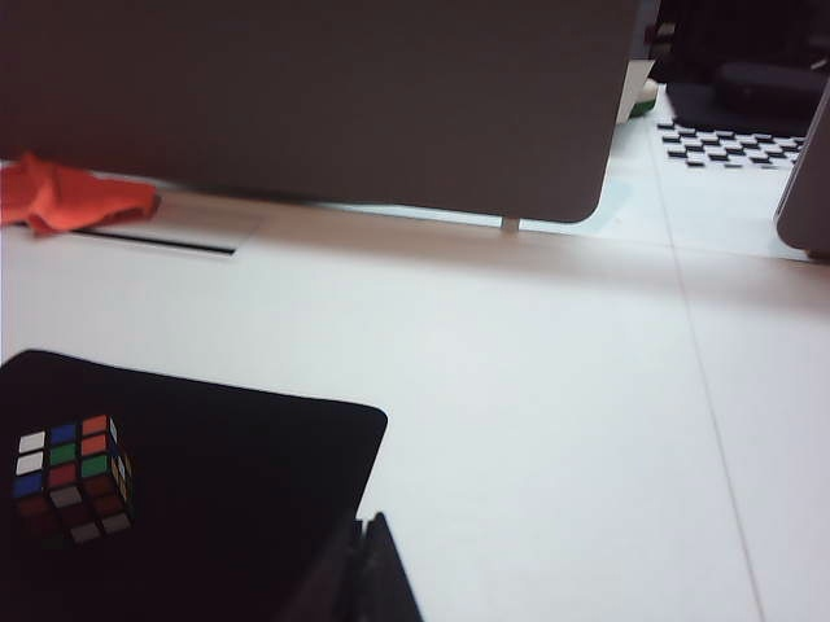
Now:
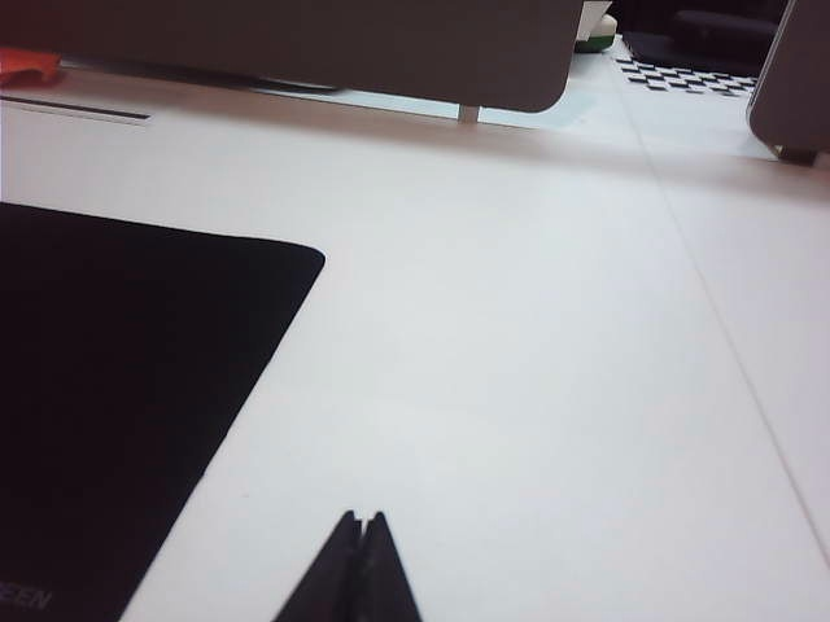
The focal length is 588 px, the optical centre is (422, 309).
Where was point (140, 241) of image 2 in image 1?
[240, 405]
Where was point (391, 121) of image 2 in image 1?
[440, 235]
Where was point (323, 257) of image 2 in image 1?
[385, 416]
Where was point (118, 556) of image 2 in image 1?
out of view
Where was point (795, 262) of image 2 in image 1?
[806, 398]
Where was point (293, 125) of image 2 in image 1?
[355, 249]
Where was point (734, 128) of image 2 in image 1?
[767, 218]
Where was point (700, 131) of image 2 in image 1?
[733, 224]
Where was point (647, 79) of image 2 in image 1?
[687, 152]
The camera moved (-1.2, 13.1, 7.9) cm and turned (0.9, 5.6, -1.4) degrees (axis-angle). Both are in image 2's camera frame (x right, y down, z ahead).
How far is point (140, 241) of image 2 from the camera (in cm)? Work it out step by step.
Match in image 1: (240, 405)
Lens distortion: small
Corrected for the turn = (240, 405) rotated by (-0.9, -5.6, 1.4) degrees = (172, 413)
Parallax in y = 413 − 241 = 172 px
Pixels from centre = 413 − 309 = 104 px
Depth = (focal length × move down − pixels from centre × move ahead) ÷ parallax = (588 × 13.1 − 104 × 7.9) ÷ 172 = (7702.8 − 821.6) ÷ 172 = 6881.2 ÷ 172 = 40.0 cm
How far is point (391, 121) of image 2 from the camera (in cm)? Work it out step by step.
Match in image 1: (440, 235)
Lens distortion: small
Corrected for the turn = (440, 235) rotated by (-0.9, -5.6, 1.4) degrees = (384, 244)
Parallax in y = 244 − 121 = 123 px
Pixels from centre = 244 − 309 = -65 px
Depth = (focal length × move down − pixels from centre × move ahead) ÷ parallax = (588 × 13.1 − (-65) × 7.9) ÷ 123 = (7702.8 − (-513.5)) ÷ 123 = 8216.3 ÷ 123 = 66.8 cm
